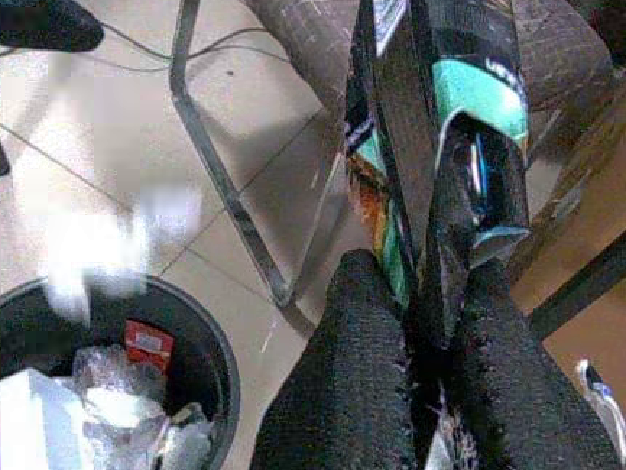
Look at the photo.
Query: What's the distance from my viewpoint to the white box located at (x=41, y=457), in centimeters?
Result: The depth is 50.9 cm.
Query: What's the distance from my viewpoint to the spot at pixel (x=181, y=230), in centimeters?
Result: The depth is 83.9 cm.
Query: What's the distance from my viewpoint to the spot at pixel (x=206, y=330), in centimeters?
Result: The depth is 58.3 cm.
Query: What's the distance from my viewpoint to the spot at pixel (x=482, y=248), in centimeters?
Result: The depth is 7.1 cm.
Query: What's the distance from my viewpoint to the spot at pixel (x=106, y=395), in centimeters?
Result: The depth is 60.2 cm.
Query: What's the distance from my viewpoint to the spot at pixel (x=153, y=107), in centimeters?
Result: The depth is 92.5 cm.
